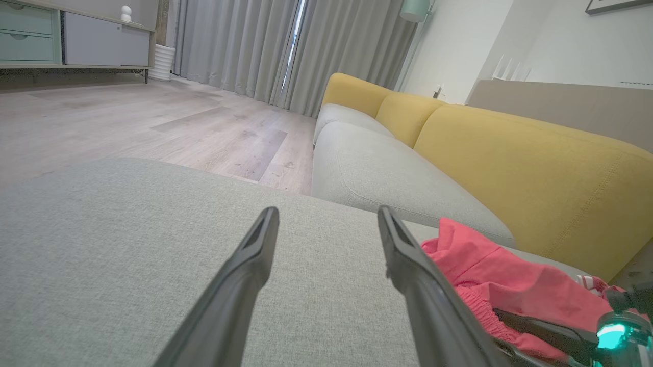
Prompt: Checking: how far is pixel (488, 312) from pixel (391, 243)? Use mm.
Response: 219mm

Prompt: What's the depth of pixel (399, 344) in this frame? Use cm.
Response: 20.8cm

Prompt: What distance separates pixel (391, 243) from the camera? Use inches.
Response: 3.5in

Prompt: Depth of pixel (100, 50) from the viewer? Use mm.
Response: 1731mm

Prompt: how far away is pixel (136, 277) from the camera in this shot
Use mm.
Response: 193mm

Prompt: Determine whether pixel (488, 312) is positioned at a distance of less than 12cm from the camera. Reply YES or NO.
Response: NO

